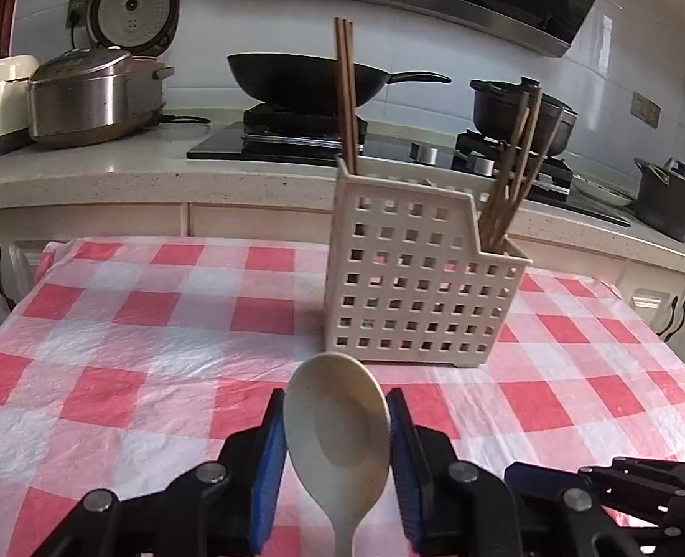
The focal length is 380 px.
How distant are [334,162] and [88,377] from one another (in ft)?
1.343

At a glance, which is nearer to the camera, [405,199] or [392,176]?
[405,199]

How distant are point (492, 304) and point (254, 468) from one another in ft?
0.807

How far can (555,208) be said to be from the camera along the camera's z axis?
560mm

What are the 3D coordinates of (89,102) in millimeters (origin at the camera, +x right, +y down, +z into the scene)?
(-450, -327, 529)

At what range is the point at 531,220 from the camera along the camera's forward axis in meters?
0.494

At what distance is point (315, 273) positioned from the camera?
431mm

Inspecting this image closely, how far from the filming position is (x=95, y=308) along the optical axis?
0.314m

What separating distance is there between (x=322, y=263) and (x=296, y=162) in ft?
0.500

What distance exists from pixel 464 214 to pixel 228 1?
94.1 centimetres

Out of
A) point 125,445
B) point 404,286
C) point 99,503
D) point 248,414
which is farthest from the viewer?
point 404,286

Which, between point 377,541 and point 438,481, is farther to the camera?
point 377,541

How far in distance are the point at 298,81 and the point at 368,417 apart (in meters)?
0.594

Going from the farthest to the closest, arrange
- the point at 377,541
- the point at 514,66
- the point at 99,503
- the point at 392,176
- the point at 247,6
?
the point at 514,66 > the point at 247,6 > the point at 392,176 > the point at 377,541 > the point at 99,503

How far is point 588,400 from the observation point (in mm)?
290

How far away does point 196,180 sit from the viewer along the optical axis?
1.386ft

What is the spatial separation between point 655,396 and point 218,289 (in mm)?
487

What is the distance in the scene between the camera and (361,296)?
0.889ft

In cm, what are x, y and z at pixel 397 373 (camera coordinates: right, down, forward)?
(4.4, 7.5, 29.8)

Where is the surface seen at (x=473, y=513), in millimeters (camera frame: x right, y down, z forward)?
(26, 45, 62)

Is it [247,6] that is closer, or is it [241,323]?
[241,323]

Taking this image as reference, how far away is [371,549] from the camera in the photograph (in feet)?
0.543

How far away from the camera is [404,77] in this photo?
2.475 feet
